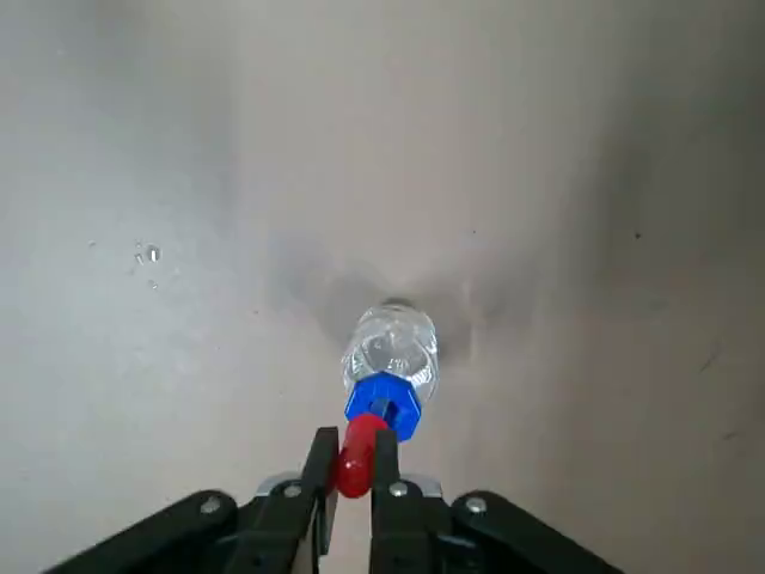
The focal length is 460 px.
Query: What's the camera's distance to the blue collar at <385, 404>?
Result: About 21.5 cm.
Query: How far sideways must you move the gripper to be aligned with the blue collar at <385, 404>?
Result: About 0.9 cm right, I think.
